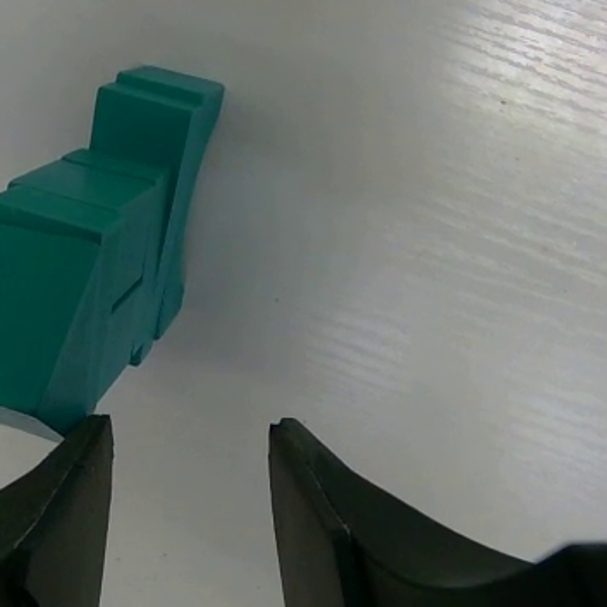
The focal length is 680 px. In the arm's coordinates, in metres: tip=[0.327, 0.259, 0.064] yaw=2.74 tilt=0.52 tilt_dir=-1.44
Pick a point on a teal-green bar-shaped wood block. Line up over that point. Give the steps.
Teal-green bar-shaped wood block: at (66, 288)
Going straight down, the gripper lands at: (261, 300)
Error right in the picture: about -0.020 m
Error up in the picture: about 0.036 m
Picture right, in the arm's axes = (cos(yaw), sin(yaw)) = (cos(2.74), sin(2.74)) = (-0.920, 0.391)
Picture up, in the arm's axes = (-sin(yaw), cos(yaw)) = (-0.391, -0.920)
Move = error right * picture right + error up * picture up = -0.020 * (-0.920, 0.391) + 0.036 * (-0.391, -0.920) = (0.004, -0.041) m
Goal = tip + move = (0.327, 0.259) + (0.004, -0.041) = (0.331, 0.218) m
Distance to move = sqrt(0.004^2 + (-0.041)^2) = 0.041 m
Lined up to begin with (within 0.02 m)? 0.041 >= 0.02, so no
